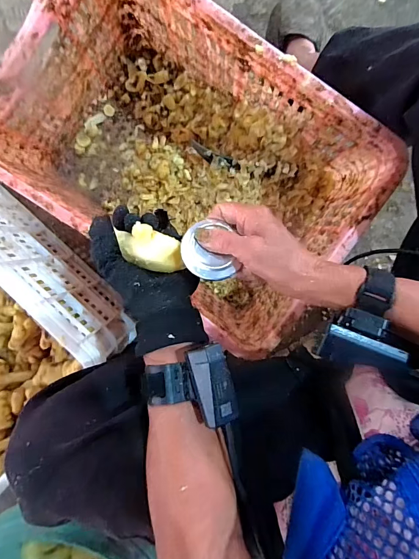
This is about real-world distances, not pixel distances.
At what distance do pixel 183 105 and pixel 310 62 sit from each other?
0.24 metres

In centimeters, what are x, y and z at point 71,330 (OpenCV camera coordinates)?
(-20.3, 7.3, 50.8)

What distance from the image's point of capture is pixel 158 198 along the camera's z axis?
68.7cm

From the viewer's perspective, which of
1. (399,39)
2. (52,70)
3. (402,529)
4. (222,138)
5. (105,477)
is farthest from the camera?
(222,138)

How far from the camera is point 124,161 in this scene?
698 mm

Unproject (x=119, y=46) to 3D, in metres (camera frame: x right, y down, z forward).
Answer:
(-0.171, -0.442, 0.626)

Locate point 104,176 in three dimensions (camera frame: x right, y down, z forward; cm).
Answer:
(-22.1, -21.7, 70.8)

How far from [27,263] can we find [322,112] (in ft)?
1.66

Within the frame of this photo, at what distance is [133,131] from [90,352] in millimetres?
450

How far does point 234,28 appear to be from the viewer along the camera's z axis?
420 mm

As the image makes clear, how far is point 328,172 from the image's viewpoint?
642mm

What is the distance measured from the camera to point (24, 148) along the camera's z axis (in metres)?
0.58

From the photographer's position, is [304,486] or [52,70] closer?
[304,486]

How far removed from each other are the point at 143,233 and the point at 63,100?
1.309ft

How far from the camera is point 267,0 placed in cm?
65.7

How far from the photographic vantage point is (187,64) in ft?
2.00

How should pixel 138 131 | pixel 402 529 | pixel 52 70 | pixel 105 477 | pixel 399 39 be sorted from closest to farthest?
pixel 402 529 < pixel 105 477 < pixel 399 39 < pixel 52 70 < pixel 138 131

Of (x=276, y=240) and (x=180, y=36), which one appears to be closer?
(x=276, y=240)

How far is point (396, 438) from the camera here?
314 millimetres

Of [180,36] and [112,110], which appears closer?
[180,36]

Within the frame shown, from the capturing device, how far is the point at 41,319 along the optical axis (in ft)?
1.54

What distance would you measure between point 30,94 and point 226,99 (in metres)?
0.33

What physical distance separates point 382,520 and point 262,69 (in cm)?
49.6
